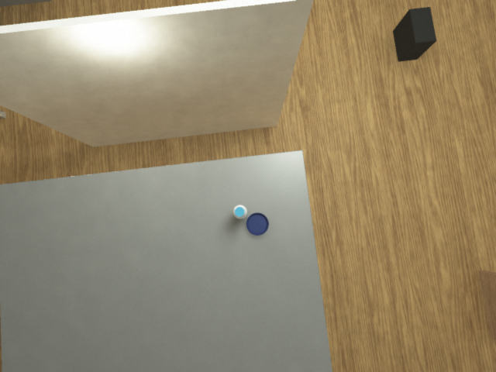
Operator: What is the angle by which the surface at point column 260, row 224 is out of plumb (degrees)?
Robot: 90°
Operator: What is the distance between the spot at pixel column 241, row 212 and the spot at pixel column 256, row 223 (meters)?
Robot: 0.146 m
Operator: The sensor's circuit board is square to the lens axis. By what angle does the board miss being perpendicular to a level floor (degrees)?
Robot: 84°
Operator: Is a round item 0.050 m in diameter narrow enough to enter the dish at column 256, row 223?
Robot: yep
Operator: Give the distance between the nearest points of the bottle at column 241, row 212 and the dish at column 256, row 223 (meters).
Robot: 0.009 m
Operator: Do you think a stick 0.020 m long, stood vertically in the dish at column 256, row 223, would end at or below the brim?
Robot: nope
